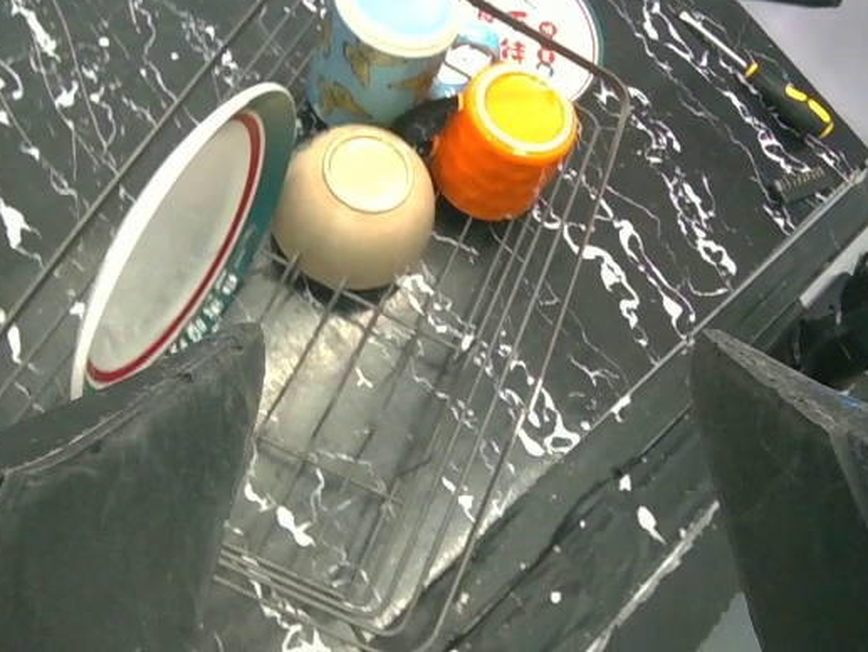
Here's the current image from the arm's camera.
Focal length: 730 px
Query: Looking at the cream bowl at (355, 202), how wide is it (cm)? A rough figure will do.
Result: 10 centimeters.
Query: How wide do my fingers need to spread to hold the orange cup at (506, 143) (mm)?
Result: 83 millimeters.
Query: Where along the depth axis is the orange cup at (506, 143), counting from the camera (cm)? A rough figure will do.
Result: 48 centimeters.
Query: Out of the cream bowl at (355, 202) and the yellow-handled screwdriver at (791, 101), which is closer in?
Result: The cream bowl.
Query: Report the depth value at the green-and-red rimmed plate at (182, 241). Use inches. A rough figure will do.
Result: 16 inches.
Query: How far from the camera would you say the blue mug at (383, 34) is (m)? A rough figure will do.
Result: 0.45 meters.
